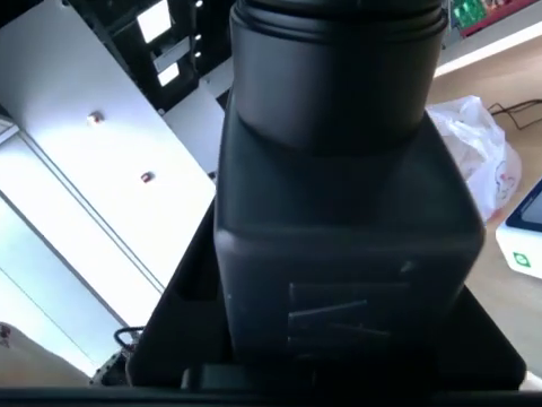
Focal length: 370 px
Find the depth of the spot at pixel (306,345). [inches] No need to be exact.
Roughly 3in from the viewpoint.

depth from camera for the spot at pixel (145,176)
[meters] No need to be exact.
Depth: 3.13m.

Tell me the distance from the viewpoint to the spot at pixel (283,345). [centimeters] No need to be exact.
Around 7cm.

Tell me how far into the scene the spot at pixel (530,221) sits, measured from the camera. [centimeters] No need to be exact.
Maybe 37cm.

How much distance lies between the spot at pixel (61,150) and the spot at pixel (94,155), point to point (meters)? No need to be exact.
They're about 0.25m apart.

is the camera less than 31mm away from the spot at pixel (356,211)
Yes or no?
No.

